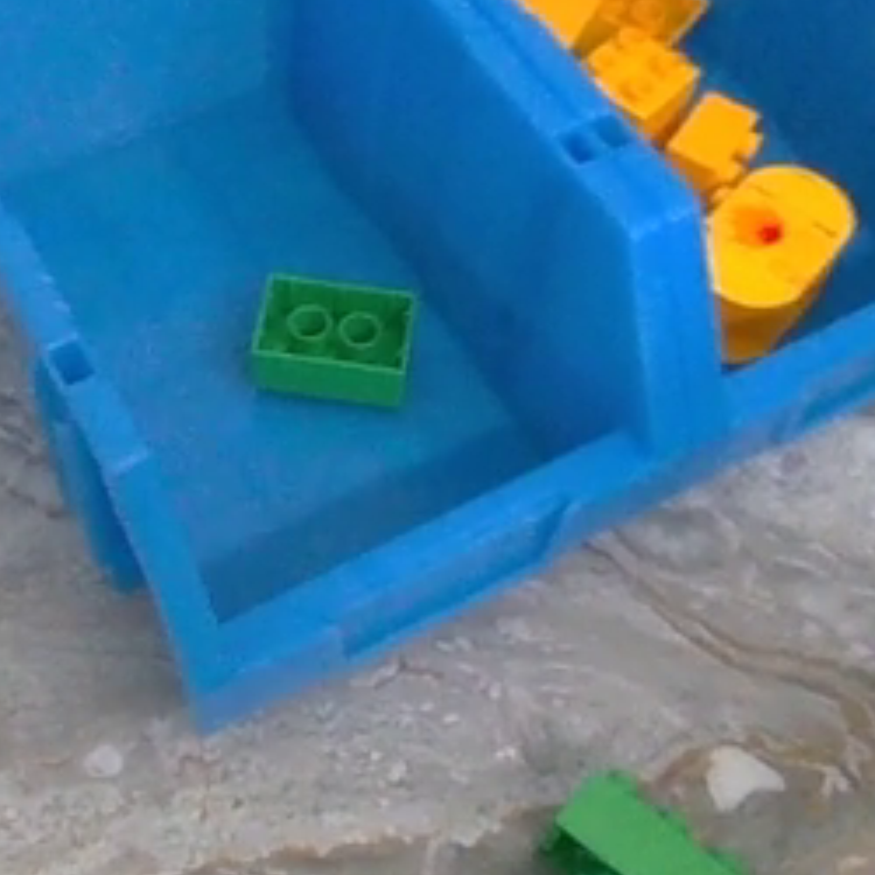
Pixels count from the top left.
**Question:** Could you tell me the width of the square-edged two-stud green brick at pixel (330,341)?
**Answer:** approximately 50 mm

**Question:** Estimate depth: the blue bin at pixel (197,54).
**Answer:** approximately 482 mm

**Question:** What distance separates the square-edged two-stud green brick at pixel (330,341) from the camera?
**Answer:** approximately 437 mm

